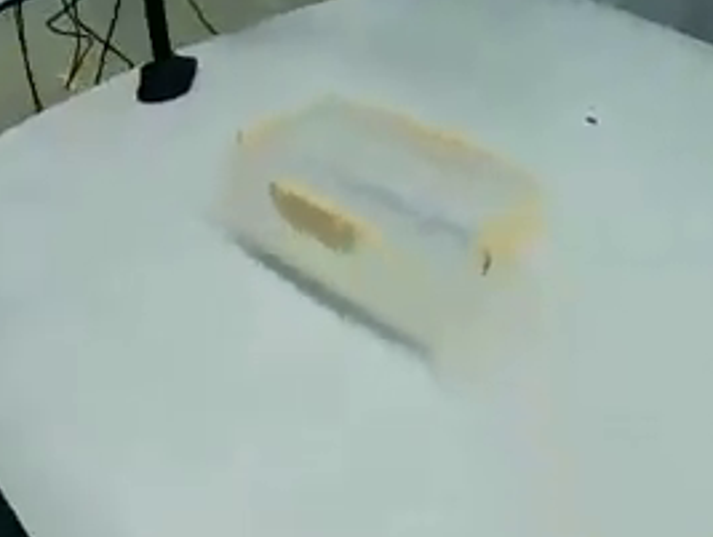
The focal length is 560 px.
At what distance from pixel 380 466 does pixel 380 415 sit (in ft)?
0.098

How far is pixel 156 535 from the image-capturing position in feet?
0.746

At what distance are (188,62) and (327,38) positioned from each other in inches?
8.14

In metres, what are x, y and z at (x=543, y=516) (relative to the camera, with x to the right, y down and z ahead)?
(0.091, 0.116, 0.238)

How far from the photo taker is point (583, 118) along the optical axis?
1.812 feet

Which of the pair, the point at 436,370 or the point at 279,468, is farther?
the point at 436,370

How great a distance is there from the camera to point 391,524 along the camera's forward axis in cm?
23.7

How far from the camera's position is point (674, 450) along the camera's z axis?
0.262 meters

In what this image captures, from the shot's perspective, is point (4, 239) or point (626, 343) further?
point (4, 239)

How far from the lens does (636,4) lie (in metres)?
0.973

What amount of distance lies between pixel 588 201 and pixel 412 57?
0.331 meters

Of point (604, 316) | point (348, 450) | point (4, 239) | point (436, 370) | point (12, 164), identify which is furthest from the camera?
point (12, 164)

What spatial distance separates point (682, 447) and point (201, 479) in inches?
10.10

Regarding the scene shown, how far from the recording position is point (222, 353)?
31.1 centimetres

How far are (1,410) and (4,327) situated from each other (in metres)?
0.072

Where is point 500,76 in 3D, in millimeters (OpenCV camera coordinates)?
(174, -228, 627)

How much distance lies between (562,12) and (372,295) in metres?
0.813

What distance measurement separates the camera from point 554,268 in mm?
370

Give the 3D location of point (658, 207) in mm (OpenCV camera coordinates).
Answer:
(260, -54, 433)

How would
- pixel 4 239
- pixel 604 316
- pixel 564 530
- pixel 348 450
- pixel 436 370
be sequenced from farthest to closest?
pixel 4 239
pixel 604 316
pixel 436 370
pixel 348 450
pixel 564 530

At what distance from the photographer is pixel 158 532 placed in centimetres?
22.8

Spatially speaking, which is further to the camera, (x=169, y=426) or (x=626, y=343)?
(x=626, y=343)

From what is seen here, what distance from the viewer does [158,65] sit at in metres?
0.585
